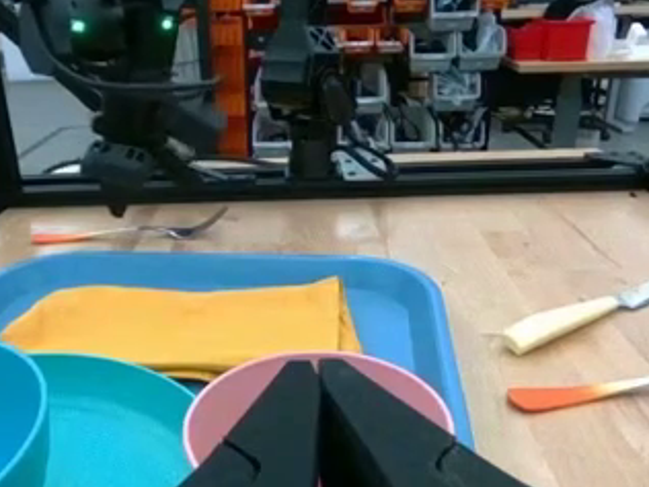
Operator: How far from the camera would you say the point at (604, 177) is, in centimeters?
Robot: 76.6
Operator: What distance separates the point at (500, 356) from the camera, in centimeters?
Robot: 44.7
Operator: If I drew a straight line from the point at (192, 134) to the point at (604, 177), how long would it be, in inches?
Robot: 18.0
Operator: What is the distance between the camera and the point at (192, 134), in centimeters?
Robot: 59.3
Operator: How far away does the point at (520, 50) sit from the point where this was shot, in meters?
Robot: 2.322
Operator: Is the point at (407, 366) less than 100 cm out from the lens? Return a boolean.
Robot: True
